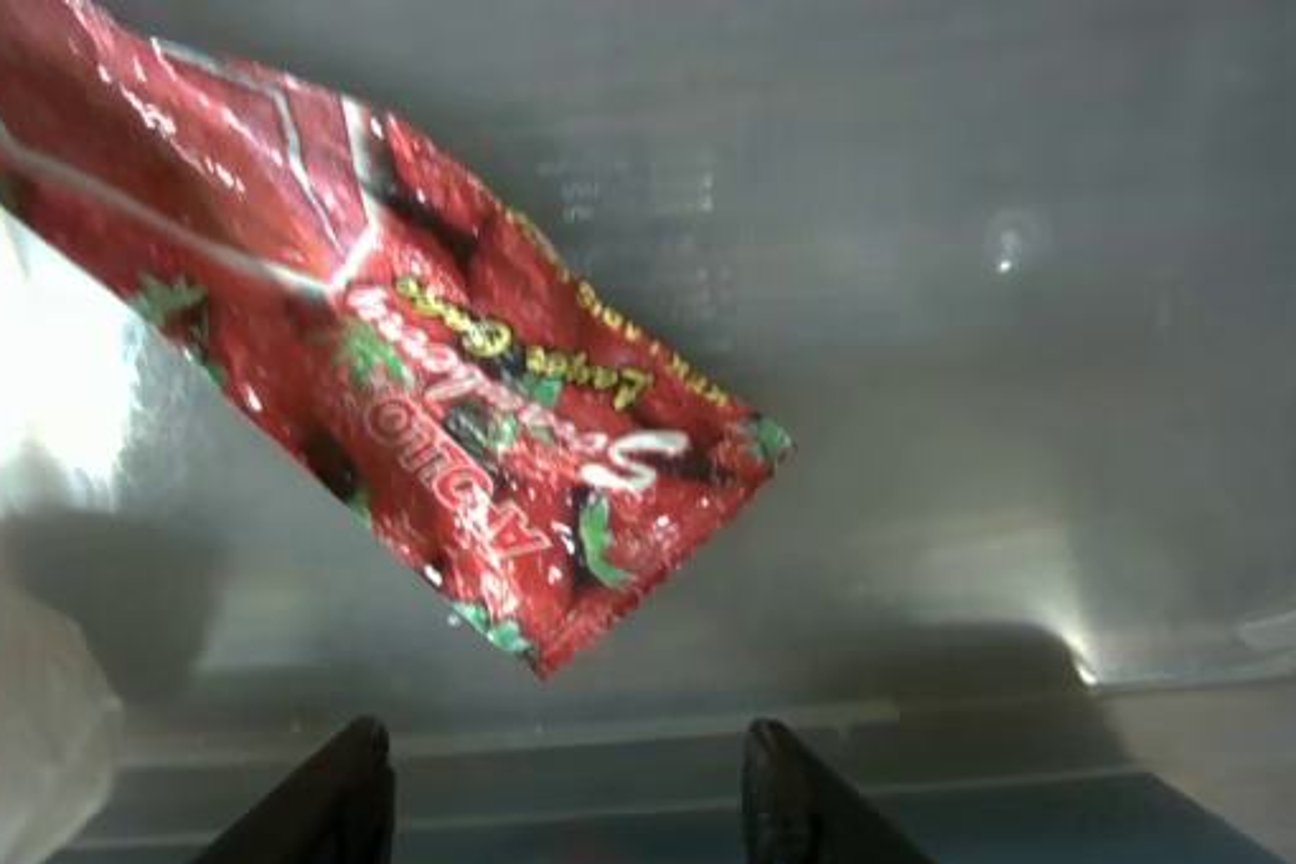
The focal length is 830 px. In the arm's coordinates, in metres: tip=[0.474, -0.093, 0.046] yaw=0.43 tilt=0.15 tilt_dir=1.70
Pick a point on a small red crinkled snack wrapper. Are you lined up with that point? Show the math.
Small red crinkled snack wrapper: at (527, 443)
Going straight down, the gripper lands at: (557, 618)
Gap right in the picture ≈ -0.004 m
Gap up in the picture ≈ 0.027 m
Picture right, in the arm's axes = (cos(yaw), sin(yaw)) = (cos(0.43), sin(0.43)) = (0.909, 0.417)
Picture up, in the arm's axes = (-sin(yaw), cos(yaw)) = (-0.417, 0.909)
Move = gap right × picture right + gap up × picture up = -0.004 × (0.909, 0.417) + 0.027 × (-0.417, 0.909) = (-0.015, 0.023) m
Target = tip + move = (0.474, -0.093) + (-0.015, 0.023) = (0.459, -0.070) m
Length of the move = √((-0.015)² + 0.023²) = 0.027 m
Lined up (within 0.02 m)? 0.027 ≥ 0.02, so no
